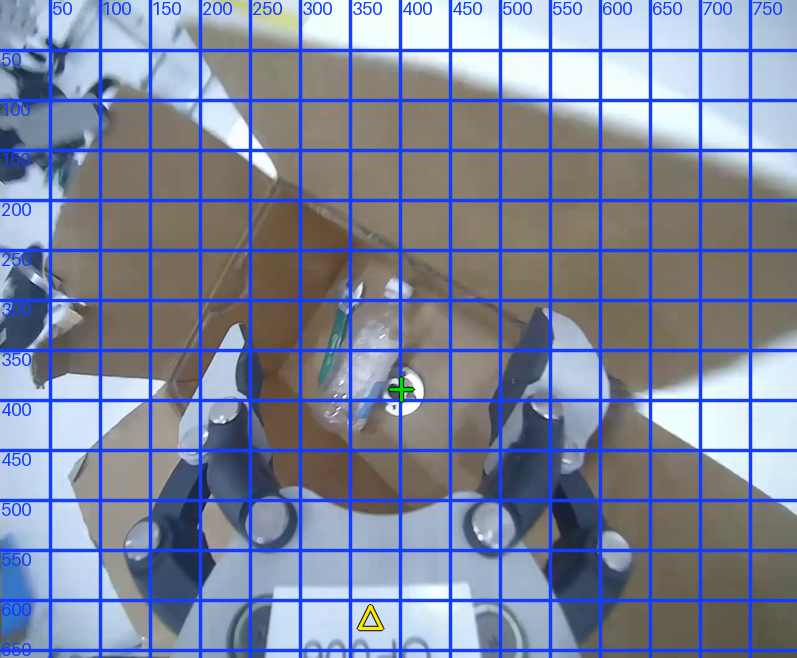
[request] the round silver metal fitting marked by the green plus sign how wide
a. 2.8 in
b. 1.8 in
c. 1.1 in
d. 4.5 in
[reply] b
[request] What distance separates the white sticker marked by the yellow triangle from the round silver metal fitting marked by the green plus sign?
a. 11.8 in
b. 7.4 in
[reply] a
